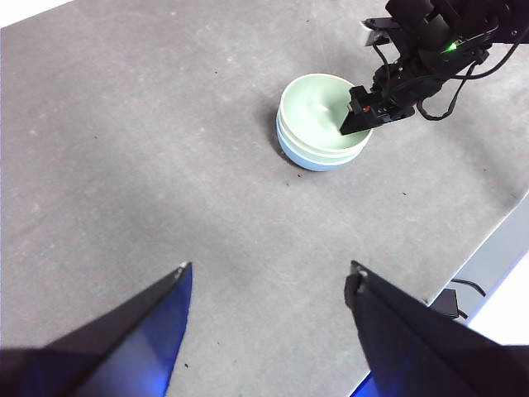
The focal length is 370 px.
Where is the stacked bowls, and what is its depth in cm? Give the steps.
Pixel: (318, 124)
Opposite edges: (300, 76), (337, 166)
Apparent size = √((337 - 300)² + (166 - 76)²) = 97 px
True size ≈ 14.5 cm
Distance = focal length · true size / apparent size = 370 · 14.5 / 97 = 55.3 cm
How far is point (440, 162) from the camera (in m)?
0.626
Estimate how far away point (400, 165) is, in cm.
61.3
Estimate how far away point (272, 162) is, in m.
0.585
